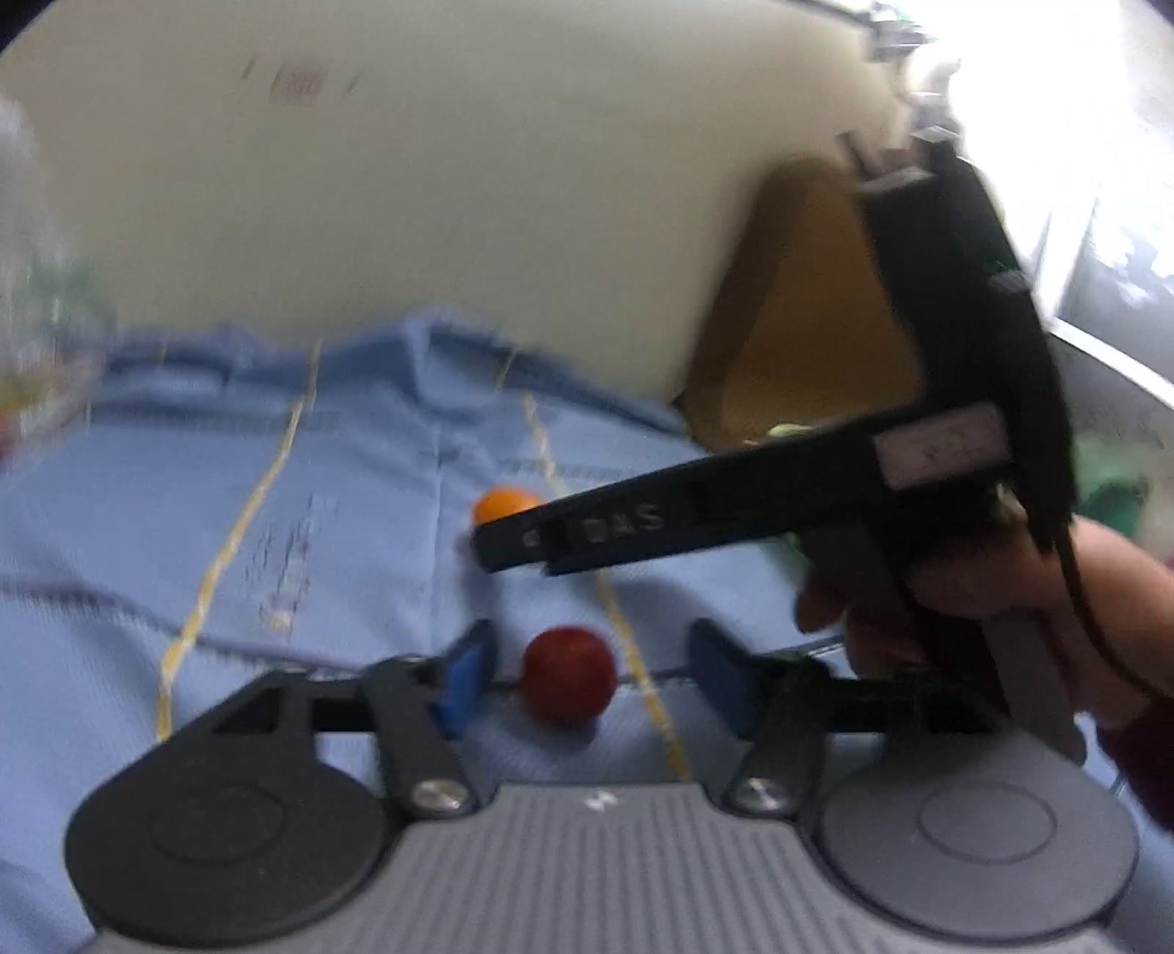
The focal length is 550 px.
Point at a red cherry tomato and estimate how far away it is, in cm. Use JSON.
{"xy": [569, 667], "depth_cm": 14.5}
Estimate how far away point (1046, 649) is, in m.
0.10
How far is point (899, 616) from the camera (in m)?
0.12
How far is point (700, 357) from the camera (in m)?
0.45
